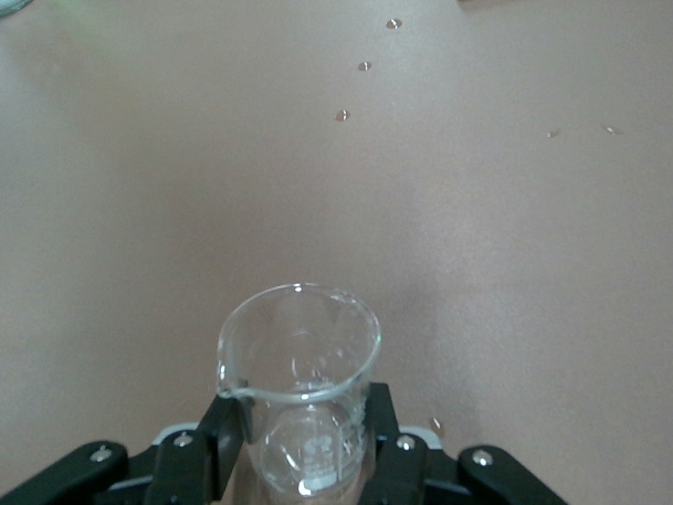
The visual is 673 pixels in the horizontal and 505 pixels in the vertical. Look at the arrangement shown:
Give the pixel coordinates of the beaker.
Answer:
[301, 371]

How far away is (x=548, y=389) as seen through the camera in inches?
6.38

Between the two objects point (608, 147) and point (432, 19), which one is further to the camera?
point (432, 19)

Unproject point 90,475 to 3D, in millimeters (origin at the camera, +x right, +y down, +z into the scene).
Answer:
(-59, 53, 101)

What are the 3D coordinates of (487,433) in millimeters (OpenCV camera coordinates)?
(56, 67, 158)

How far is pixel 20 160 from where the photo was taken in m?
0.31

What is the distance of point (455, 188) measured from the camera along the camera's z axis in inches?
8.73

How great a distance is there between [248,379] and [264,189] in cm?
11.6

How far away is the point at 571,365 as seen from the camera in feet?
0.54

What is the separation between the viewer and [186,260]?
0.23 metres

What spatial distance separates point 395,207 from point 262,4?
25.6 centimetres

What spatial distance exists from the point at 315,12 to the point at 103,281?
10.29 inches

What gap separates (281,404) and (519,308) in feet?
0.36

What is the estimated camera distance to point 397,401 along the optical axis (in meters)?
0.17

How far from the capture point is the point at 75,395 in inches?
7.80

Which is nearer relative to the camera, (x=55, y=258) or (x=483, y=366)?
(x=483, y=366)

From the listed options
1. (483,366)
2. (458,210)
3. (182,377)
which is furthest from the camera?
(458,210)

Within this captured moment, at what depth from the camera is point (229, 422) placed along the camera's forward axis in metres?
0.14
